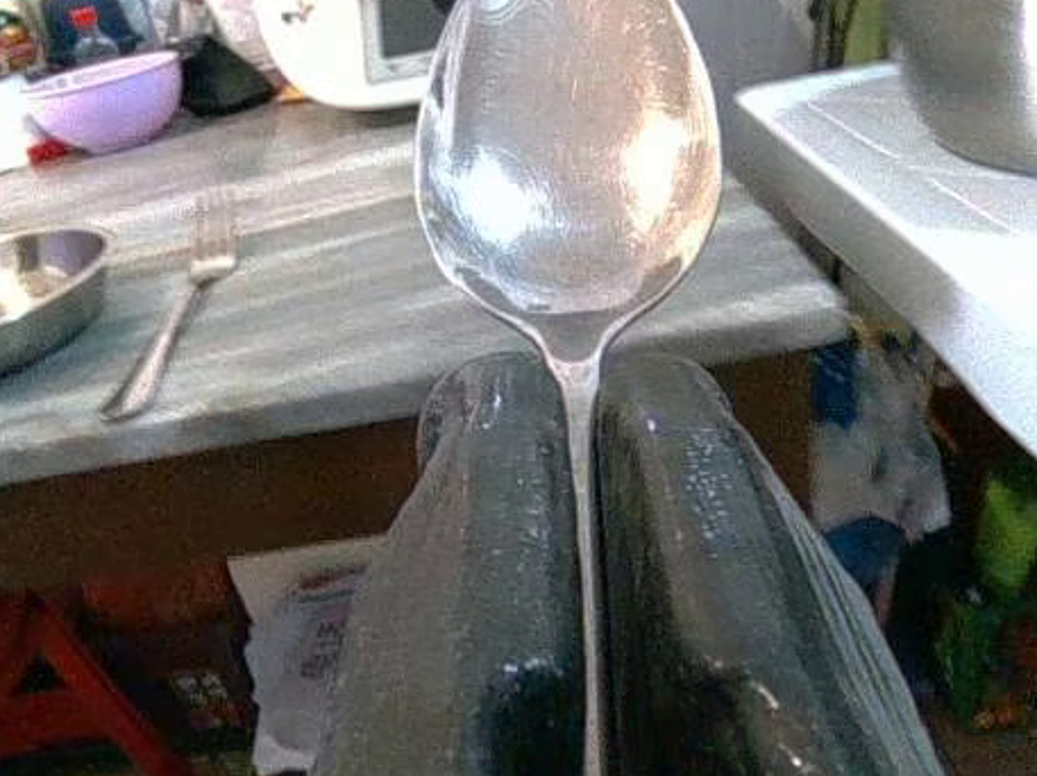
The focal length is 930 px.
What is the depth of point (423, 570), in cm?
6.4
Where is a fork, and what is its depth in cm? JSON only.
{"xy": [216, 246], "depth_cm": 50.9}
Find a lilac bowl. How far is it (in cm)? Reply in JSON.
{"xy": [110, 105], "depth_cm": 78.5}
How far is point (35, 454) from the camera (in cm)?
35.2
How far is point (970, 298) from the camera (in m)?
0.331
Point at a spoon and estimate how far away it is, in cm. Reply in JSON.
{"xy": [568, 171], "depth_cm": 12.0}
